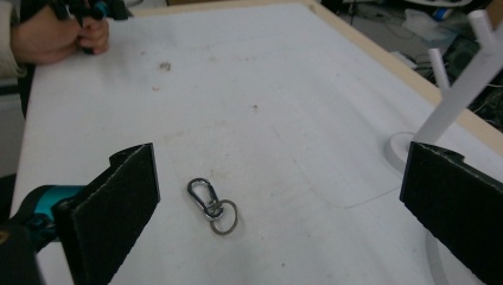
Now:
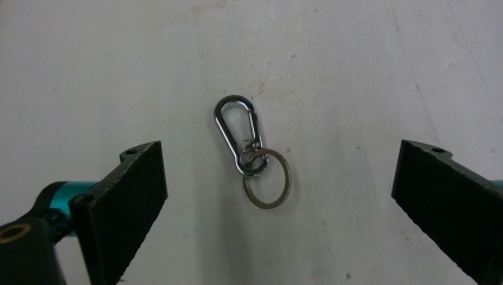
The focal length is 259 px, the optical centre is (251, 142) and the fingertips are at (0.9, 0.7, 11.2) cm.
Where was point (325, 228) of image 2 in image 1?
[264, 241]
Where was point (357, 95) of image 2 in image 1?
[265, 168]
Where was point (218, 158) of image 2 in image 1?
[192, 215]
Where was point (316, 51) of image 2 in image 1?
[238, 150]
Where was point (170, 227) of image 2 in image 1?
[166, 264]
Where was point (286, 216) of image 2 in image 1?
[240, 239]
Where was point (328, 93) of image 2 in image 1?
[249, 169]
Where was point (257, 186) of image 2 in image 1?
[219, 225]
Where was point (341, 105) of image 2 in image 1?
[258, 174]
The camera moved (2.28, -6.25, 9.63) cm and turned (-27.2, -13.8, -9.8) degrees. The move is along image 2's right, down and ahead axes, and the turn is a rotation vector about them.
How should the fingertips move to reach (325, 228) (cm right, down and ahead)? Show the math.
In image 1: (264, 241)
Lens distortion: small
With the camera's turn undone = (264, 241) rotated by (27.2, 13.8, 9.8) degrees = (320, 121)
Disparity in y = 121 - 228 = -107 px
Pixels from centre = 121 - 142 = -21 px
Depth = (focal length * move down - pixels from centre * move ahead) / disparity = (259 * (-6.25) - (-21) * 9.63) / (-107) = (-1618.75 - (-202.23)) / (-107) = -1416.52 / (-107) = 13.2 cm
Right of the camera = (x - centre x) * depth / focal length = (325 - 251) * 13.2 / 259 = 3.8 cm
Down from the camera = (y - centre y) * depth / focal length = (228 - 142) * 13.2 / 259 = 4.4 cm
From the fingertips = (right, down, depth) - fingertips = (3.8, 4.4, 13.2) - (0.9, 0.7, 11.2) = (2.9, 3.7, 2.0) cm
Between the fingers? no
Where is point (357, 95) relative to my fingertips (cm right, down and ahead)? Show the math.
In image 1: (265, 168)
Lens distortion: small
With the camera's turn undone = (265, 168) rotated by (27.2, 13.8, 9.8) degrees = (340, 47)
Disparity in y = 47 - 95 = -48 px
Pixels from centre = 47 - 142 = -95 px
Depth = (focal length * move down - pixels from centre * move ahead) / disparity = (259 * (-6.25) - (-95) * 9.63) / (-48) = (-1618.75 - (-914.85)) / (-48) = -703.9 / (-48) = 14.7 cm
Right of the camera = (x - centre x) * depth / focal length = (357 - 251) * 14.7 / 259 = 6.0 cm
Down from the camera = (y - centre y) * depth / focal length = (95 - 142) * 14.7 / 259 = -2.7 cm
From the fingertips = (right, down, depth) - fingertips = (6.0, -2.7, 14.7) - (0.9, 0.7, 11.2) = (5.1, -3.4, 3.5) cm
Between the fingers? no
